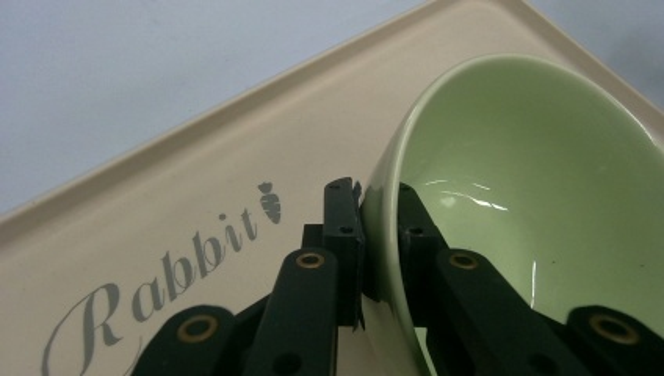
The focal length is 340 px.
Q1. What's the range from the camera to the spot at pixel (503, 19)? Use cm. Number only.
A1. 26.0

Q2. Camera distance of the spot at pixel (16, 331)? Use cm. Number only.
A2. 11.2

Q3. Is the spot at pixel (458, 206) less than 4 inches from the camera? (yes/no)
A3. no

